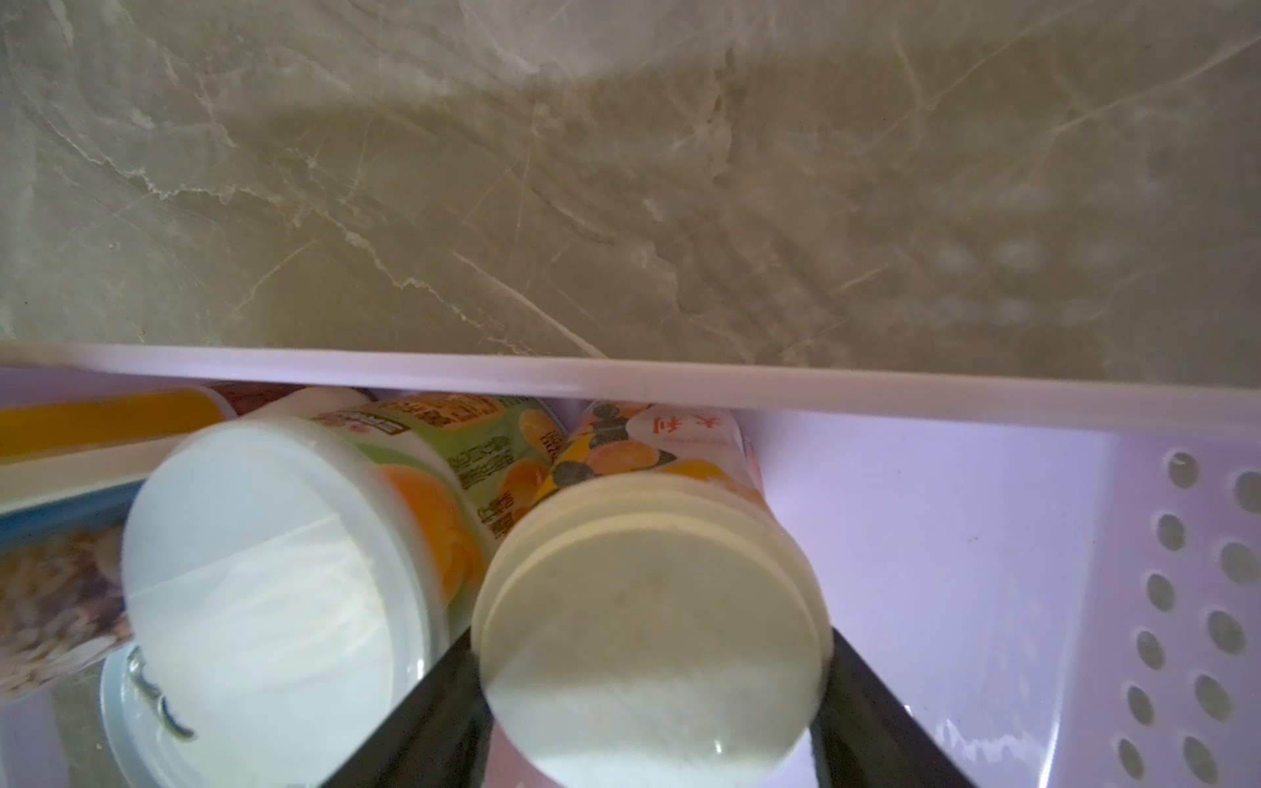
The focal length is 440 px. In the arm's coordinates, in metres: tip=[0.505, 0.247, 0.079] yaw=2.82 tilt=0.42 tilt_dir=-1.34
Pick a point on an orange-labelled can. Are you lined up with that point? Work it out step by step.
Orange-labelled can: pixel (647, 601)
Going straight down, the gripper lands at: (644, 647)
Error right in the image ≈ 0.006 m
Error up in the image ≈ 0.023 m
Image right, in the arm's axes = (cos(yaw), sin(yaw)) = (cos(2.82), sin(2.82)) = (-0.949, 0.316)
Image up, in the arm's axes = (-sin(yaw), cos(yaw)) = (-0.316, -0.949)
Move = error right × image right + error up × image up = 0.006 × (-0.949, 0.316) + 0.023 × (-0.316, -0.949) = (-0.013, -0.020) m
New position = tip + move = (0.505, 0.247) + (-0.013, -0.020) = (0.492, 0.227) m
Distance to move = √((-0.013)² + (-0.020)²) = 0.024 m
Lined up (within 0.02 m)? 0.024 ≥ 0.02, so no
